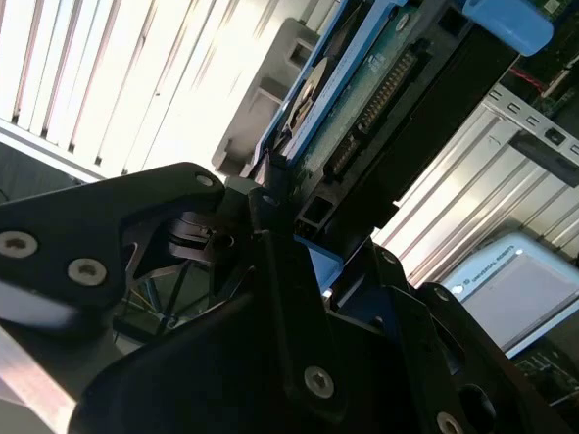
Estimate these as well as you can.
Please verify whether the lens is less than 10 cm from the spot at pixel (x=302, y=383).

yes

Give me the range from the camera to the spot at pixel (x=232, y=359). I need it in cm. Just the number.

7.1

What's the camera's distance to the spot at pixel (x=339, y=196)? I need it in cm. Just the number.

12.5

Farther one, the spot at pixel (x=361, y=304) or the spot at pixel (x=577, y=422)?

spot at pixel (x=577, y=422)

Quick sanity check: the spot at pixel (x=106, y=139) more than 100 cm out from the camera?

no

How far off is the spot at pixel (x=205, y=173) from whoever took this picture? I need it in cm. Just the number.

11.7

